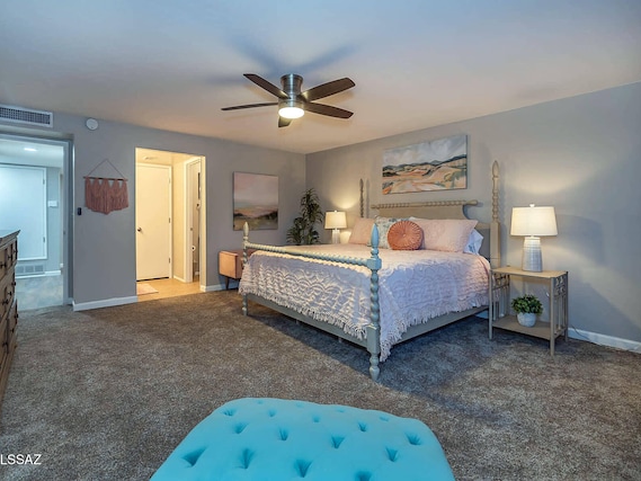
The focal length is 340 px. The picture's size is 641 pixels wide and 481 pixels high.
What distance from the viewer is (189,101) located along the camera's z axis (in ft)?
11.3

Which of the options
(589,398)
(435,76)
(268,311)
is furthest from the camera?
(268,311)

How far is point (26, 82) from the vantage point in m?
2.94

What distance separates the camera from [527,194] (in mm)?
3711

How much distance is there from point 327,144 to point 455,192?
2.22 metres

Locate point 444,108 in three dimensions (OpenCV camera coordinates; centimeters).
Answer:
(135, -144, 375)

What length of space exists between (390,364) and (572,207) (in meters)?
2.43

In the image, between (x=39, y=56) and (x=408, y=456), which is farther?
(x=39, y=56)

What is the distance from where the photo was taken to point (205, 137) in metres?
5.05

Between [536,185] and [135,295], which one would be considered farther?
[135,295]

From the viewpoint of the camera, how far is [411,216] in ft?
15.1

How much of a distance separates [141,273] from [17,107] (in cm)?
327

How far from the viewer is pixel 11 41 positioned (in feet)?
7.27

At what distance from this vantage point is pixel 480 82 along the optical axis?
120 inches

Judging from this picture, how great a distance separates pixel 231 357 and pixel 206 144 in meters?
3.50

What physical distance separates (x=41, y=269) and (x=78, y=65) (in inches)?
222

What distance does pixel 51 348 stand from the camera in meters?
2.87

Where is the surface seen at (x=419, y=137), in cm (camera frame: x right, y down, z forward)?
(132, -138, 460)

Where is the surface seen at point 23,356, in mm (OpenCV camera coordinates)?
(-2484, 969, 2687)

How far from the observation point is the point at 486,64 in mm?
2715

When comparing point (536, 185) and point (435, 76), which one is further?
point (536, 185)

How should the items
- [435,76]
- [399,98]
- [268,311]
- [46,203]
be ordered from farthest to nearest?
[46,203] > [268,311] > [399,98] > [435,76]

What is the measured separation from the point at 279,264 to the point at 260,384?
4.30 ft
